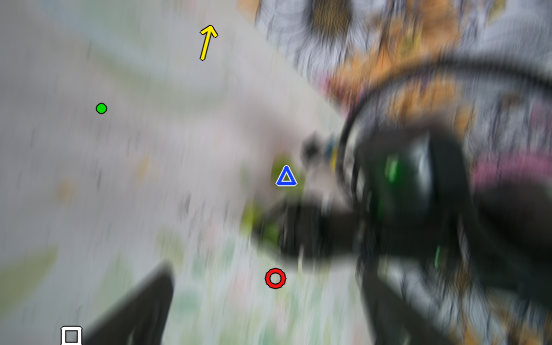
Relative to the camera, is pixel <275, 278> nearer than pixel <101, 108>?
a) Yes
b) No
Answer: b
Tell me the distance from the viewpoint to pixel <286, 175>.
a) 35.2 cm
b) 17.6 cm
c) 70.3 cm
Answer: a
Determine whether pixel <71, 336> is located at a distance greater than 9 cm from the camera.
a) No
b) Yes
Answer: b
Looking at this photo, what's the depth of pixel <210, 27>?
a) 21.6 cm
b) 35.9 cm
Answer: b
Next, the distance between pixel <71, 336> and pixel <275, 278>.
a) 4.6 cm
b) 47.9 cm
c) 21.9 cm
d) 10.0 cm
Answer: c
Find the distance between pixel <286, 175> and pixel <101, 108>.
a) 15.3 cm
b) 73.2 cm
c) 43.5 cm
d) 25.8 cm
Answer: d
